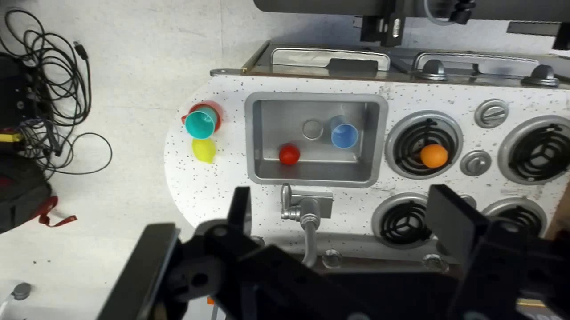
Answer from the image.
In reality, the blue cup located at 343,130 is five centimetres wide.
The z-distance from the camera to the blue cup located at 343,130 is fifty-eight centimetres.
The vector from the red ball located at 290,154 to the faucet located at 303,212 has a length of thirteen centimetres.
